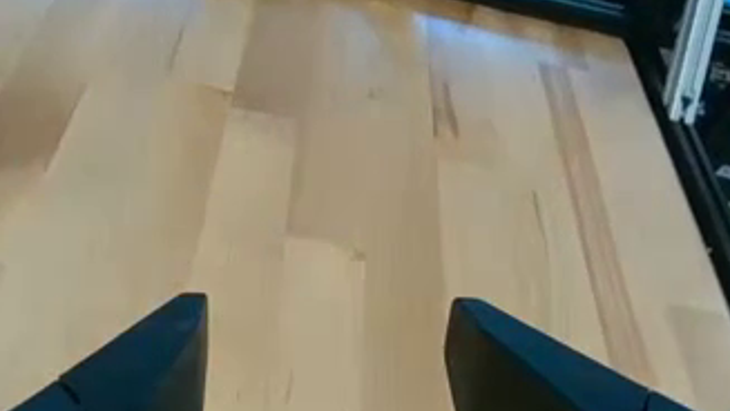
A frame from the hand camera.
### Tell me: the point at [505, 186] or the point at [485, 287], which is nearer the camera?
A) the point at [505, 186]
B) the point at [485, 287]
B

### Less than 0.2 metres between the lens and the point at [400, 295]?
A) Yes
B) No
B

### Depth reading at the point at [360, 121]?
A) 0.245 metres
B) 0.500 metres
B

